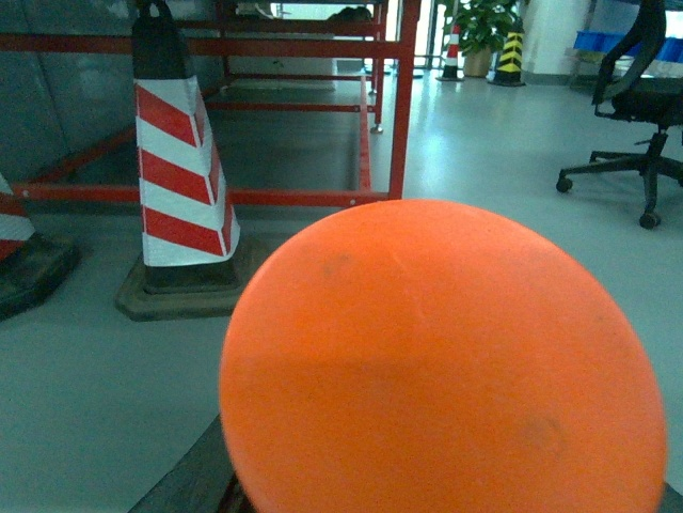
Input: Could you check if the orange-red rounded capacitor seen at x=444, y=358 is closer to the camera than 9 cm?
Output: Yes.
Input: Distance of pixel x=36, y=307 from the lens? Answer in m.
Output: Approx. 1.037 m.
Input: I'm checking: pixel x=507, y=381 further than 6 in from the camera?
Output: No.
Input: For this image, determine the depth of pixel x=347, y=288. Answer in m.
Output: Approx. 0.074 m.
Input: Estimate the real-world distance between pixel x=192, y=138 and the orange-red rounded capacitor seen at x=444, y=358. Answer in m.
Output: Approx. 0.965 m.
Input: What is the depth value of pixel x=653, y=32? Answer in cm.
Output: Approx. 138.7 cm.
